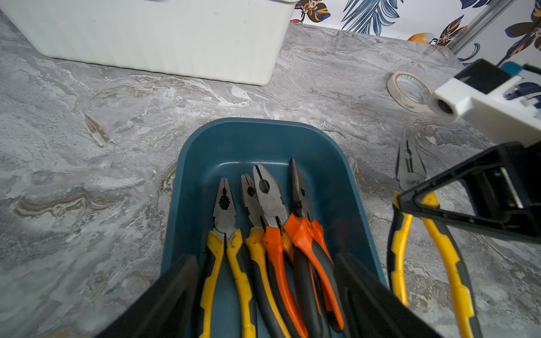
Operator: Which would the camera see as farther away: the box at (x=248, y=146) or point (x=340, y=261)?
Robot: The box at (x=248, y=146)
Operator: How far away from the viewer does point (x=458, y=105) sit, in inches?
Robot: About 6.7in
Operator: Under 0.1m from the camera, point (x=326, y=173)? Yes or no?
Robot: No
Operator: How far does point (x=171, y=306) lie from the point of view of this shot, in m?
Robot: About 0.064m
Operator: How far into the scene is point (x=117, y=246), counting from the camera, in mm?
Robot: About 174mm
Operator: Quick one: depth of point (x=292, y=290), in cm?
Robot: About 17.6cm
